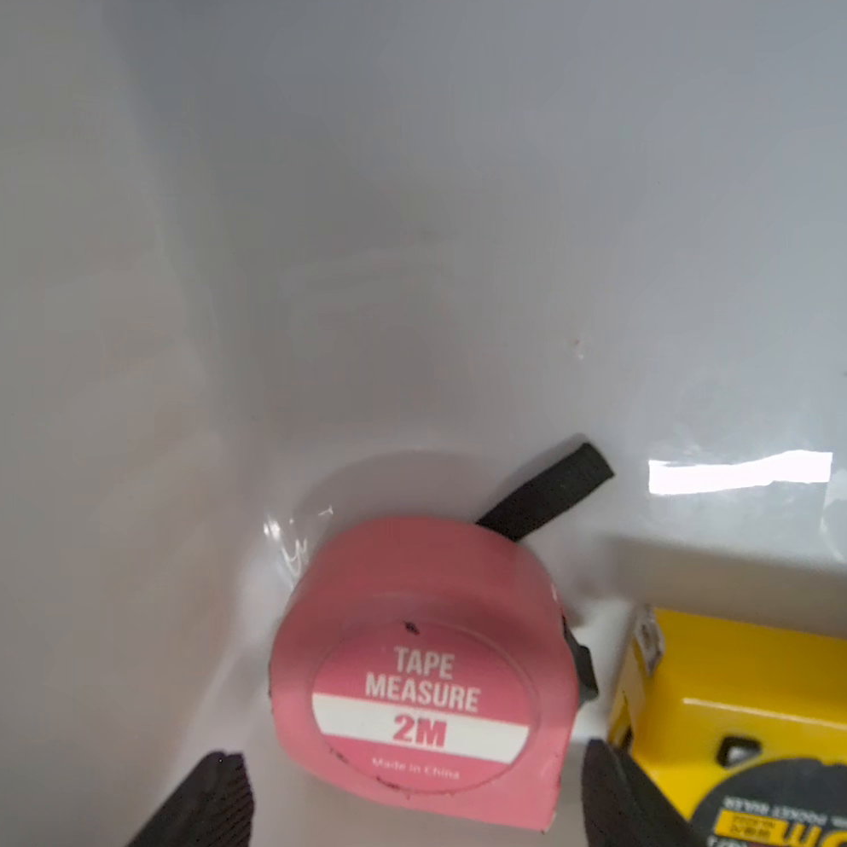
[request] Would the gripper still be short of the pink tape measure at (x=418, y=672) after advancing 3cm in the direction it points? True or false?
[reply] False.
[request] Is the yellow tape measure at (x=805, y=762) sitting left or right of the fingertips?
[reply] Right.
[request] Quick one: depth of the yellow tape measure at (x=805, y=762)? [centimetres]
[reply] Approx. 9.2cm.
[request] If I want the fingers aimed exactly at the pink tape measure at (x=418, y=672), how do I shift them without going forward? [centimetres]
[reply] 0.0cm left and 0.9cm up.
